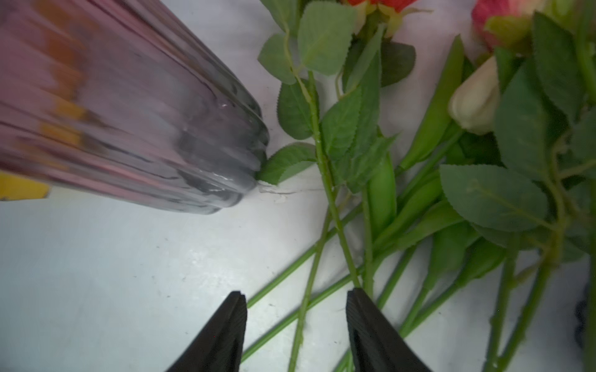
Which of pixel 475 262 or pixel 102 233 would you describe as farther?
pixel 102 233

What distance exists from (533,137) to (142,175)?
7.74 inches

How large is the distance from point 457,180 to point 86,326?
313mm

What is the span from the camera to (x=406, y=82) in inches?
7.08

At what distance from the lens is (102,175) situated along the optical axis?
8.1cm

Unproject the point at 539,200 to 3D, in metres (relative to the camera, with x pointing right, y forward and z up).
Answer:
(0.134, 0.114, -0.009)

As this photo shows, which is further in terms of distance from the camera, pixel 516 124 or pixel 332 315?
pixel 332 315

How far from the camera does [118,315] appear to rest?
0.18 m

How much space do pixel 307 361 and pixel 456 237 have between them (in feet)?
0.46

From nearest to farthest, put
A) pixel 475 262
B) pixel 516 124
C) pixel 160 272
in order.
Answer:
pixel 516 124 → pixel 475 262 → pixel 160 272

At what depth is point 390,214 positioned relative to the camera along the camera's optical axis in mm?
152

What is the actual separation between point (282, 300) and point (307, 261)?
0.115 ft

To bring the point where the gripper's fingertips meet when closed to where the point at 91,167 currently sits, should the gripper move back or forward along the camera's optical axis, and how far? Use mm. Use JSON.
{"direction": "back", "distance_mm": 18}

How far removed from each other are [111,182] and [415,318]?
0.682 feet

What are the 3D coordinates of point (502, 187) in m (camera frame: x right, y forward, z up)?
(0.121, 0.121, -0.003)

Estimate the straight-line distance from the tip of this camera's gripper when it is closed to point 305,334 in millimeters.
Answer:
94

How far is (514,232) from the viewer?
12.3cm

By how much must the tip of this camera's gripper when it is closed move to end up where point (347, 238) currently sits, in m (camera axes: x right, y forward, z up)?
(0.043, 0.075, 0.007)

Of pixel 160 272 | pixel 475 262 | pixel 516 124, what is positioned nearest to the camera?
pixel 516 124

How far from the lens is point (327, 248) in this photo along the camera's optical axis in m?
0.17

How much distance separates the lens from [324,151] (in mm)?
160

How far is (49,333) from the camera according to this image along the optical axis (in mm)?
185

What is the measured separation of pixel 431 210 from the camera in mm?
152

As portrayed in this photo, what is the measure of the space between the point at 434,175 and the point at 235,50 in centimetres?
19.9

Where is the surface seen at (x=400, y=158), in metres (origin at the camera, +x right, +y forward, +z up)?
(0.089, 0.174, 0.018)

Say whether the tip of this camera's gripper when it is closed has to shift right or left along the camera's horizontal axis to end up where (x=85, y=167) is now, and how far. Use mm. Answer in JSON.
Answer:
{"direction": "left", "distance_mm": 77}

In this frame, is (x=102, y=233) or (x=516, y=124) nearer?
(x=516, y=124)
